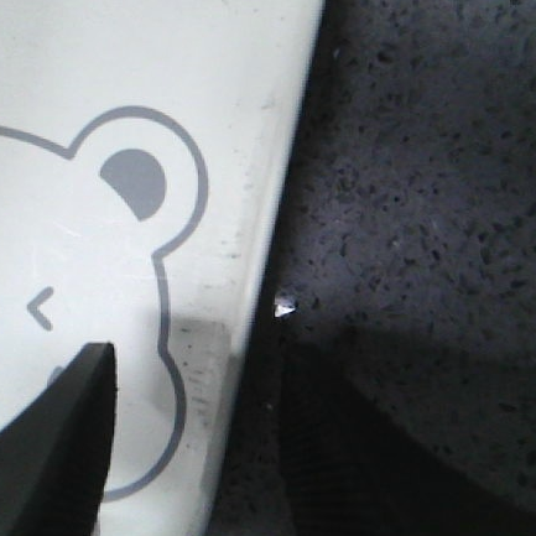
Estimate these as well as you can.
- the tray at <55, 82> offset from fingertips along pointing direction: 50 millimeters
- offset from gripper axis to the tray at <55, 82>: left 35 millimeters / up 53 millimeters
